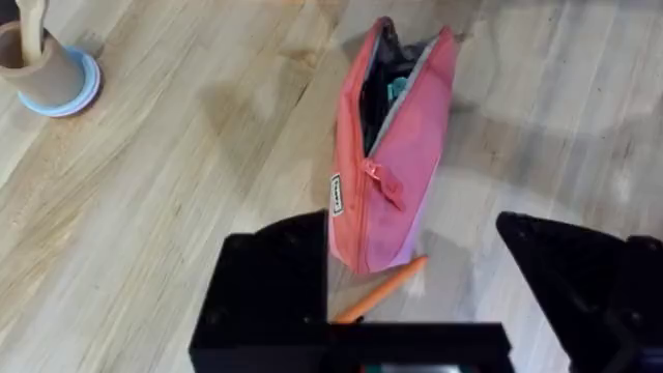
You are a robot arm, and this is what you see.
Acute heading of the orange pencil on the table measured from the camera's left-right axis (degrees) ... 36
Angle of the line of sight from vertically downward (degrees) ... 15
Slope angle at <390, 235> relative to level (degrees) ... 53
